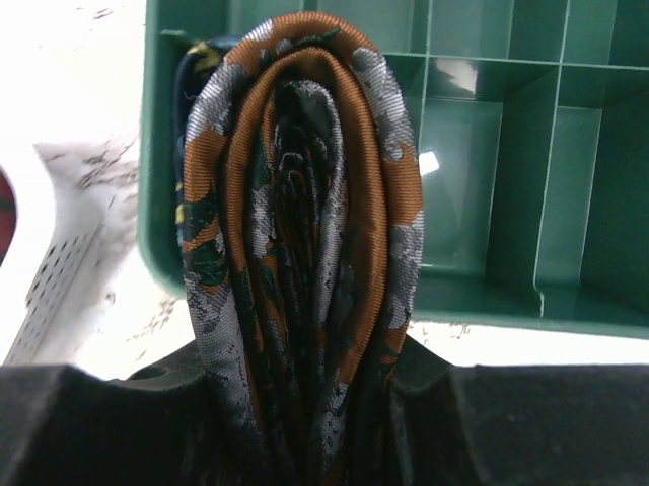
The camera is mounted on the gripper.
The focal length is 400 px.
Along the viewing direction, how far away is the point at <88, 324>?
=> 27.1 cm.
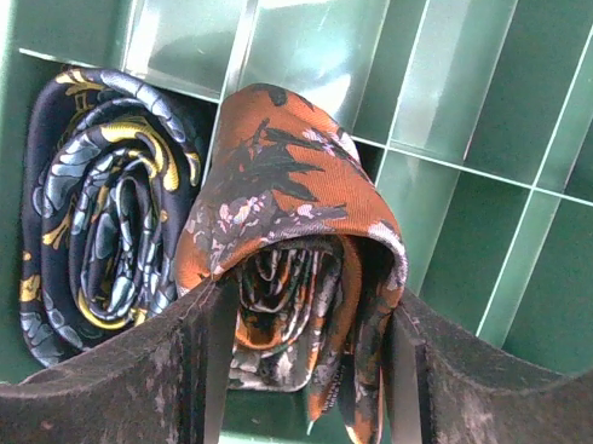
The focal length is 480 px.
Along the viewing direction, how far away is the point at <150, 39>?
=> 21.4 cm.
